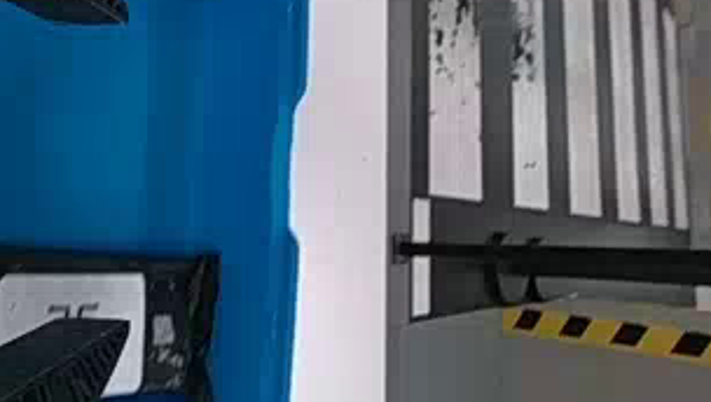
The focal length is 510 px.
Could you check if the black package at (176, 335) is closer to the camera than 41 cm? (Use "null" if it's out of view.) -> yes
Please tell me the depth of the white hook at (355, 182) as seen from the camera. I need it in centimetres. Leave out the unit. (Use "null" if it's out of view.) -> null
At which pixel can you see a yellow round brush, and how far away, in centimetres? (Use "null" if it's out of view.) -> null
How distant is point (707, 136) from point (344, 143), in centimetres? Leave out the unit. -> 666
